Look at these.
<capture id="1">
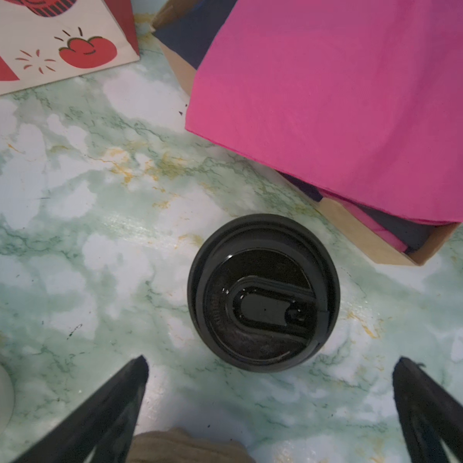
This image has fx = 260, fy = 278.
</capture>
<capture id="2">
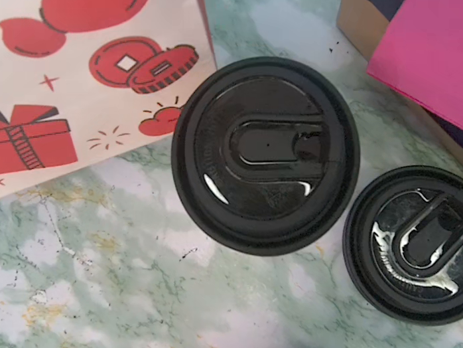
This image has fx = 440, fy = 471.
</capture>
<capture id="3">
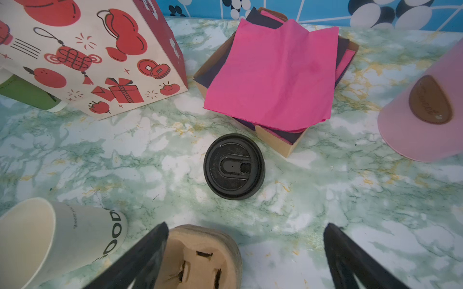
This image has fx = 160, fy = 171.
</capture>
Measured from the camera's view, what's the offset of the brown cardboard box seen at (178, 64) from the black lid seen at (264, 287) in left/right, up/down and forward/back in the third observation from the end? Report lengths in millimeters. 54mm left, 125mm up, 25mm forward
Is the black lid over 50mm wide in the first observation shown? Yes
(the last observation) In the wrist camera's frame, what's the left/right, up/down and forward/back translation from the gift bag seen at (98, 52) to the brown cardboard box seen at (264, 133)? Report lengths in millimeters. 247mm right, 113mm down, 6mm forward
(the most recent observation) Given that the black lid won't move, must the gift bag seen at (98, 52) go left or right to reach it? Right
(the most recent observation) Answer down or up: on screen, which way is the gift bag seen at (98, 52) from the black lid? Up
